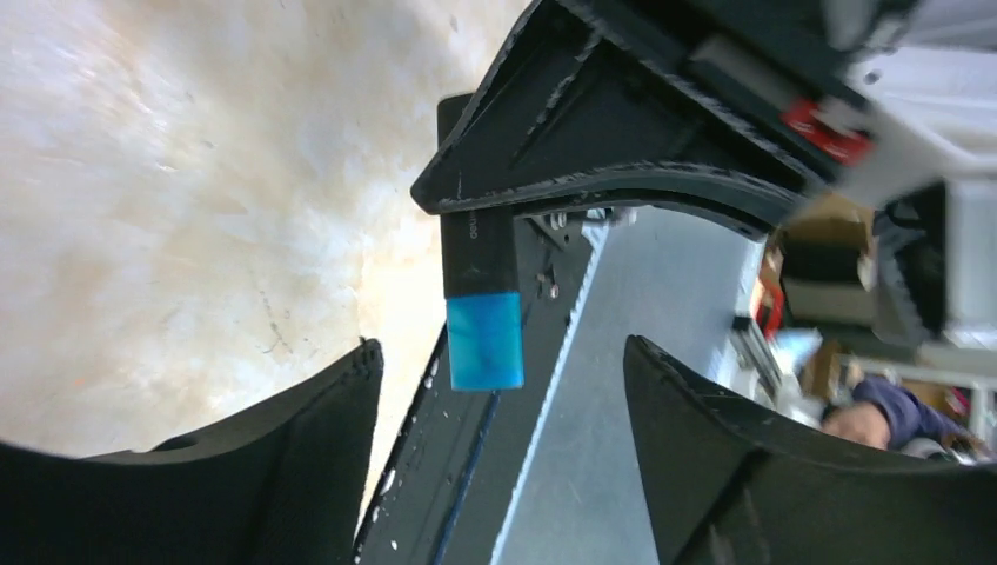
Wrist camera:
(1) Planning a pinch grasp: is the blue cap at pixel x=482, y=314 narrower than the 4 centimetres finger gap? Write 1 for yes and 0 for no.
Solution: 1
(2) How far away from the viewer does the blue cap at pixel x=482, y=314 sit? Answer in a sentence.
Solution: I'd say 17 centimetres.
